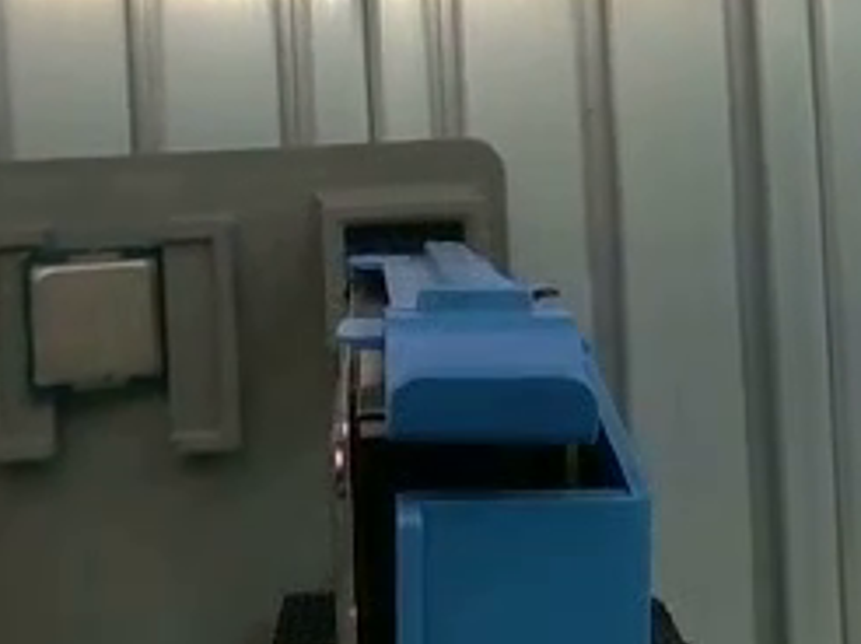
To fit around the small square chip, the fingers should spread 3.2cm.
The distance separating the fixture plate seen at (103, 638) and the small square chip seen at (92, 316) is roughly 8.5cm.
